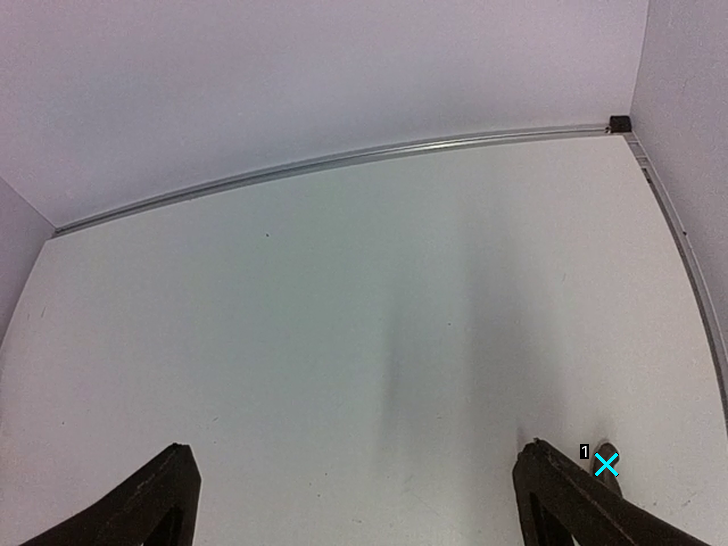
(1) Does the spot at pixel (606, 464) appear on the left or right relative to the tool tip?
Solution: Right.
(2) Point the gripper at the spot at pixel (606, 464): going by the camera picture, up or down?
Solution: Down.
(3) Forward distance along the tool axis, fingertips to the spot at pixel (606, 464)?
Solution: 3.2 in.
